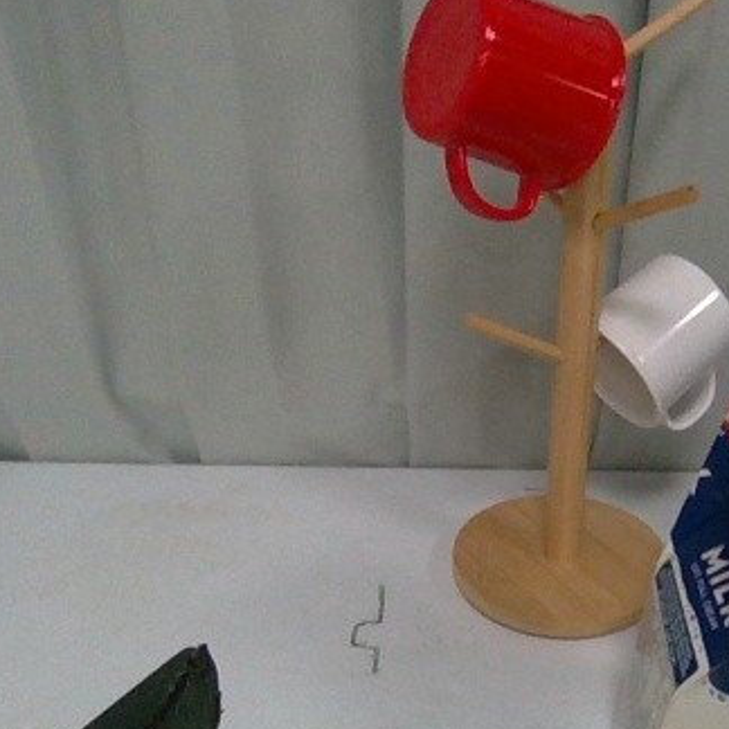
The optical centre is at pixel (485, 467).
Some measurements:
the fingertips are the origin. camera axes are x right, y down, z forward. where is the cup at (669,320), in centimeters?

8.4, -9.6, 35.3

